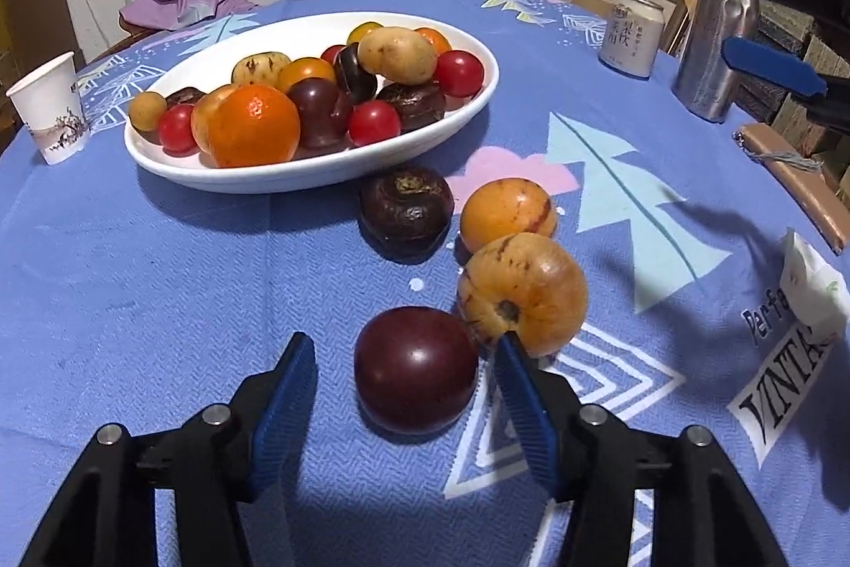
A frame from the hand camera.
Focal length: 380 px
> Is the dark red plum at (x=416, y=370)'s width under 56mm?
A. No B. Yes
B
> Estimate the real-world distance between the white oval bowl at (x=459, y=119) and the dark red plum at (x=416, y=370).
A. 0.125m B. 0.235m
A
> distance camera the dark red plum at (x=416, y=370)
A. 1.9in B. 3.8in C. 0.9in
B
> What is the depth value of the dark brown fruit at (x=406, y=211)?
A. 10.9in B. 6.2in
B
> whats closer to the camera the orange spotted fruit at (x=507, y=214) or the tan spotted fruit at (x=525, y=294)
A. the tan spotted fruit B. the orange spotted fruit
A
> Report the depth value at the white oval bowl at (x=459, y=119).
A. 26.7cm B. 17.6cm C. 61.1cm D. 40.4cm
B
